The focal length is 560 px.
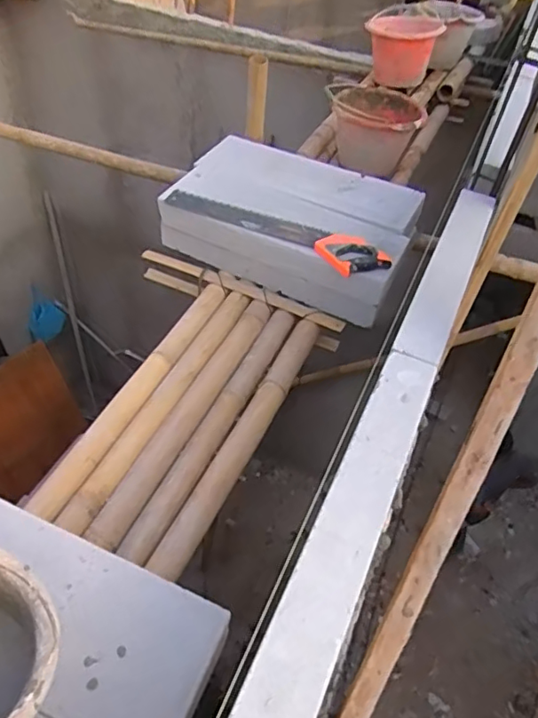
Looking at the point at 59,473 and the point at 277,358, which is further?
the point at 277,358

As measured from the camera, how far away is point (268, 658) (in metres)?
0.55

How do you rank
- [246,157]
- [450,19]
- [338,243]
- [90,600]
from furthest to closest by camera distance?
1. [450,19]
2. [246,157]
3. [338,243]
4. [90,600]

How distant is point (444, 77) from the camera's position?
213.7 centimetres

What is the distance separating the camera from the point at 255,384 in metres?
1.21

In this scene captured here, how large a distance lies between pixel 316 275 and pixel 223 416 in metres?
0.40

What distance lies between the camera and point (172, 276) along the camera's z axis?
4.673 feet

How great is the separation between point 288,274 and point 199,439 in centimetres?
46.1

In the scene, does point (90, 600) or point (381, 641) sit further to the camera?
point (381, 641)

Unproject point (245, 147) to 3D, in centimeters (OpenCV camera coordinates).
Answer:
(-6.4, -57.3, 153.3)

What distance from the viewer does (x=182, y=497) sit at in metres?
1.01

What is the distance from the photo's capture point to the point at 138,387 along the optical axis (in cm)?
117.5

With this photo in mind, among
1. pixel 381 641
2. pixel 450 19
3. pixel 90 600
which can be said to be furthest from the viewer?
pixel 450 19

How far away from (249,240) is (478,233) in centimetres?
50.4

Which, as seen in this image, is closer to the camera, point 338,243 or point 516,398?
point 516,398

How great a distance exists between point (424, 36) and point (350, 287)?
1.12m

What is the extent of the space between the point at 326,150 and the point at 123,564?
1.43 m

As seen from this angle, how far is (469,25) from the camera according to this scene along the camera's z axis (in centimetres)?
202.9

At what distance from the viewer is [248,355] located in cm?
125.5

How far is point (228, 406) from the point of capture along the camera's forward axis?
1.17m

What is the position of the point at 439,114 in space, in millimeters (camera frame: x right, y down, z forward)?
(604, -870, 2005)

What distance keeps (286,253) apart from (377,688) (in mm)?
872

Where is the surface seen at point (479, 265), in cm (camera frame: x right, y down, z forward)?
(47.9, -21.3, 128.2)
